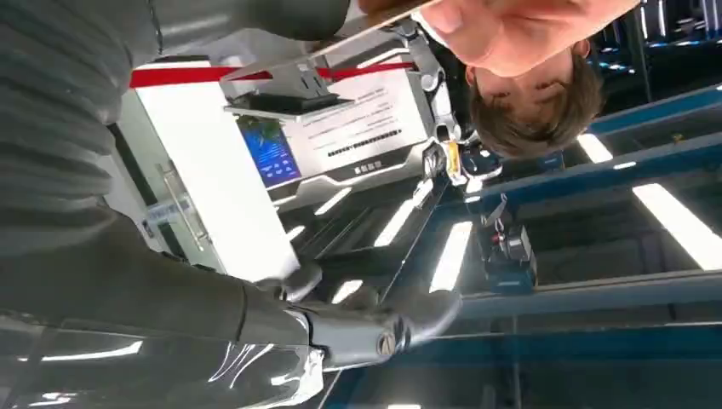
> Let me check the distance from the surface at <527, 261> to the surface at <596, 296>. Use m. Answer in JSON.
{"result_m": 0.5}
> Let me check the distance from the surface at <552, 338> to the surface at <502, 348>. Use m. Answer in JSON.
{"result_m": 0.3}
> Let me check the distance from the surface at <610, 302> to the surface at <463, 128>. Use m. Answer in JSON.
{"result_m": 1.4}
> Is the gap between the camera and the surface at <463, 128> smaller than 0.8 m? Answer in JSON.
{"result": false}
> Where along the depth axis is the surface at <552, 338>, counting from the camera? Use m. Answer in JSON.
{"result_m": 2.2}
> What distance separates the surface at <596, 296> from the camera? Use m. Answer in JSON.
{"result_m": 2.2}
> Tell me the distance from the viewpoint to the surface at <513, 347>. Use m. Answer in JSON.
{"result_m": 2.3}
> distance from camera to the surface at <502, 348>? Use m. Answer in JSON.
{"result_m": 2.3}
